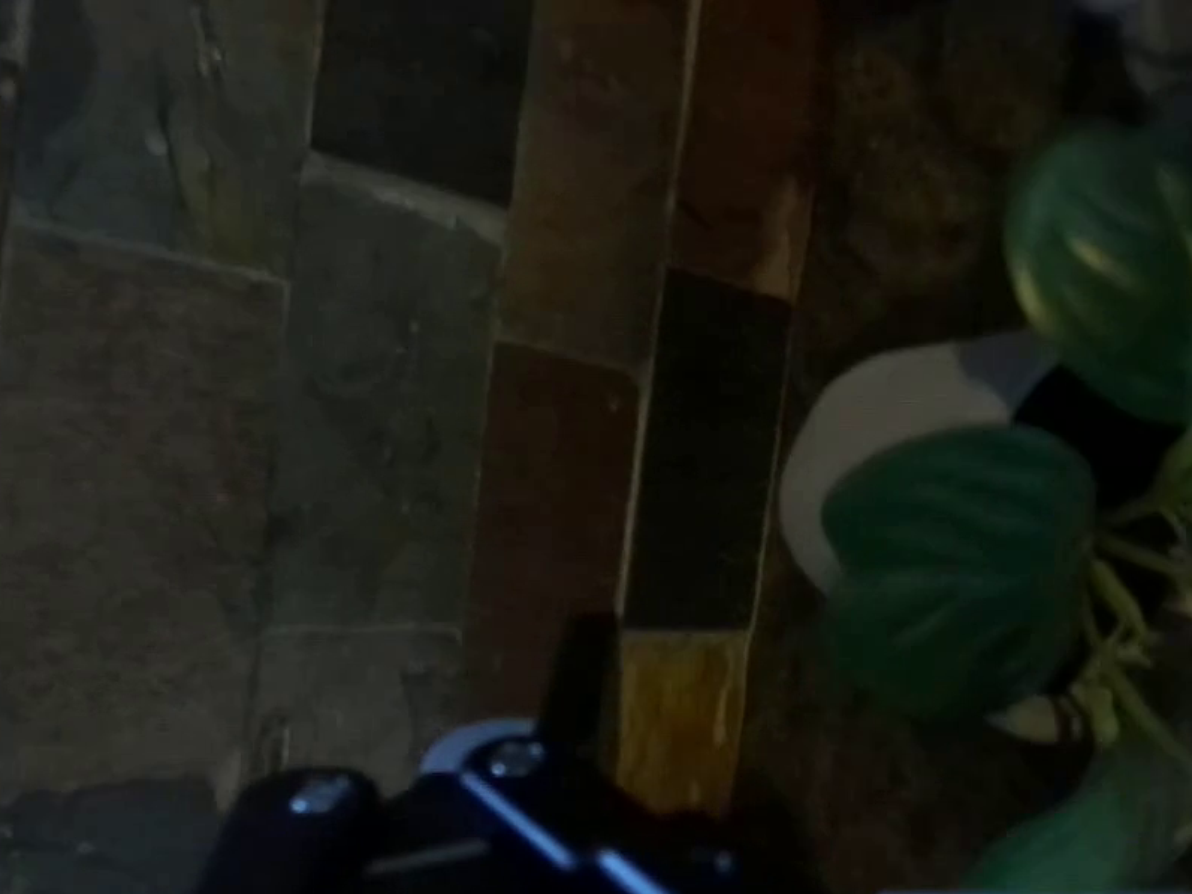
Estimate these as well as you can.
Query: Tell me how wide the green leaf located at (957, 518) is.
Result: 1.5 in
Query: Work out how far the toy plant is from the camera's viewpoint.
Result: 6.2 in
